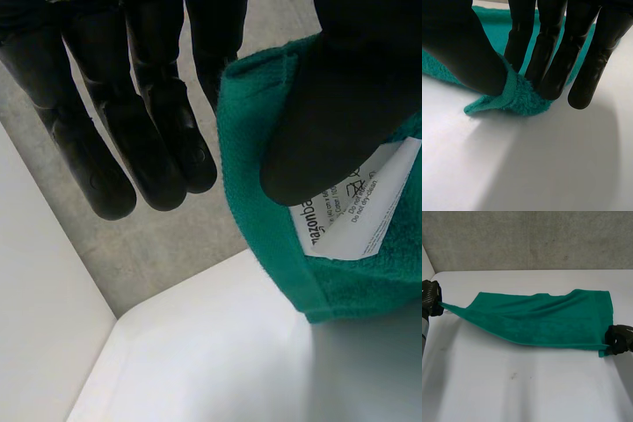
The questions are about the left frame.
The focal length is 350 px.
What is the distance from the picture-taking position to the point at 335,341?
0.30 meters

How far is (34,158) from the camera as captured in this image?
2.062ft

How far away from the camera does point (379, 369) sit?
24.6 cm

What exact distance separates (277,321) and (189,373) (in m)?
0.11

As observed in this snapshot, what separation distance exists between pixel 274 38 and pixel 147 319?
536 millimetres

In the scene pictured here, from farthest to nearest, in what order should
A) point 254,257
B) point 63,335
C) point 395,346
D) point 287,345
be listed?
point 254,257, point 63,335, point 287,345, point 395,346

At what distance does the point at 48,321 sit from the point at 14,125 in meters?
0.37

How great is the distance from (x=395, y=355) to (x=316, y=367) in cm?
6.1

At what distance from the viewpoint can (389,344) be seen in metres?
0.26

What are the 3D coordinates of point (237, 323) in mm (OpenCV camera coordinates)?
(32, 135, 410)

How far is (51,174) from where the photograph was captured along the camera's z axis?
0.63 metres

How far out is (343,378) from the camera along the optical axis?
0.26 m

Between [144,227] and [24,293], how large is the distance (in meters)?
0.25

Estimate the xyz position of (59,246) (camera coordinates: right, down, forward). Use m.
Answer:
(-0.265, 0.062, 0.596)

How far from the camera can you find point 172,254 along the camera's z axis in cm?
66.5

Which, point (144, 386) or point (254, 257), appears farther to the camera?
point (254, 257)

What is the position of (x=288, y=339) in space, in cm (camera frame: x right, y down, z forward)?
(7.5, 12.5, 33.3)

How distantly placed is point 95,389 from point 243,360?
8.67 inches

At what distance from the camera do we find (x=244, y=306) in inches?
17.41

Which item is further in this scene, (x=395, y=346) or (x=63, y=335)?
(x=63, y=335)

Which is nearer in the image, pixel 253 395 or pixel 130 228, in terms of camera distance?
pixel 253 395

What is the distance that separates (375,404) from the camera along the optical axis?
22.3 centimetres

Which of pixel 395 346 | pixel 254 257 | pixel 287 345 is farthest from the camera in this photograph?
pixel 254 257
